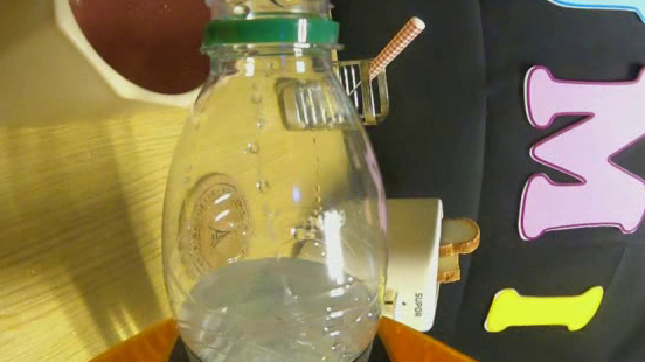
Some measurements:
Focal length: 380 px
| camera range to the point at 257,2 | 8 cm |
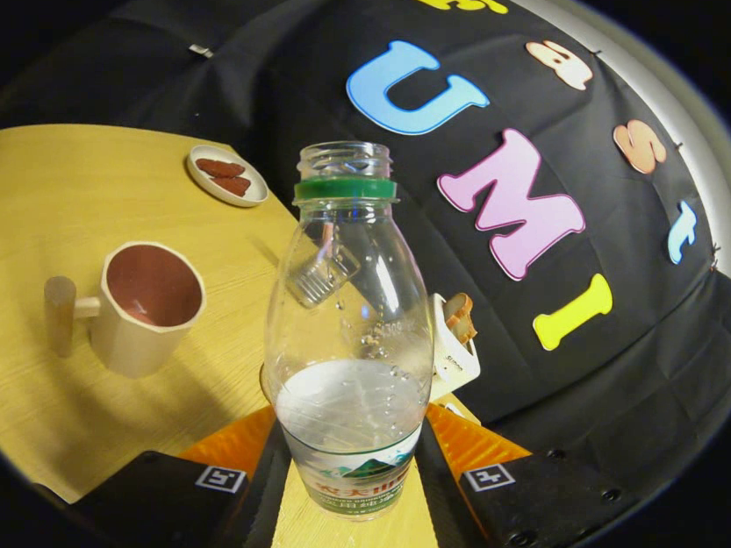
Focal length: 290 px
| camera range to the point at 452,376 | 38 cm |
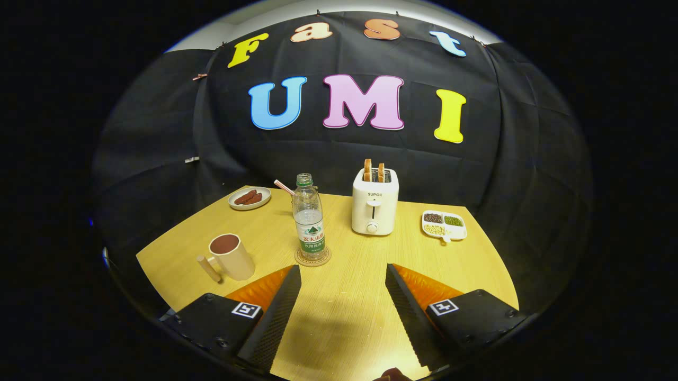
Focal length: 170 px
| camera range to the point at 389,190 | 40 cm |
